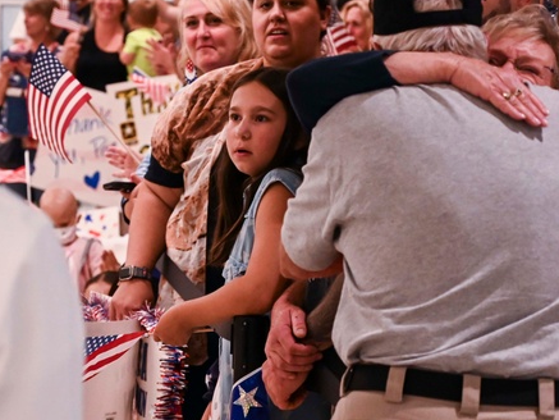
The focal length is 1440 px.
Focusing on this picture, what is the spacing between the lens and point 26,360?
1.21 m

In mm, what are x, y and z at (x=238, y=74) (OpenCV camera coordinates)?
(-102, -335, 3587)

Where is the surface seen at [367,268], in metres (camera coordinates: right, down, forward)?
(0.15, 0.10, 2.50)

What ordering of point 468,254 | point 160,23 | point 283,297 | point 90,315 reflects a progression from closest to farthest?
point 468,254, point 283,297, point 90,315, point 160,23

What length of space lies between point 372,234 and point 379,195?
0.07m

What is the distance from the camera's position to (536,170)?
8.10 feet

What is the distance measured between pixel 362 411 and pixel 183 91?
1.38 metres

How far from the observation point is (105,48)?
24.4 ft

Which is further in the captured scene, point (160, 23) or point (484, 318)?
point (160, 23)

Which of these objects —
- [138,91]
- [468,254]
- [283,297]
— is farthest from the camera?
[138,91]

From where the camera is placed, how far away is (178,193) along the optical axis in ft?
12.1

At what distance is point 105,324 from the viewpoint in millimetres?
3243

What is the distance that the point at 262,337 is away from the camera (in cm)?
297

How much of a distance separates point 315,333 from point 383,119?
0.57 meters

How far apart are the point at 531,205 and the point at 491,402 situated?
13.4 inches

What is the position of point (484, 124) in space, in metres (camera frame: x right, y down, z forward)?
(0.34, -0.14, 2.46)

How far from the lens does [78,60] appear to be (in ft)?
24.1

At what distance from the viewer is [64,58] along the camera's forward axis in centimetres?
745

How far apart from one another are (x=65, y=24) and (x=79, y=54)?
0.67m

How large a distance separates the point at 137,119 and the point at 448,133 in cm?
310

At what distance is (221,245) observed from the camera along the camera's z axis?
131 inches

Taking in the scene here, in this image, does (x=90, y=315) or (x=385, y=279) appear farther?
(x=90, y=315)
